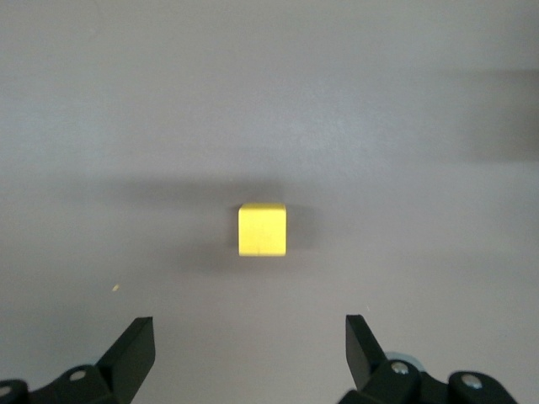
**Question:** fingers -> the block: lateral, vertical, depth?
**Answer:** 0.3 cm right, 1.3 cm up, 17.6 cm forward

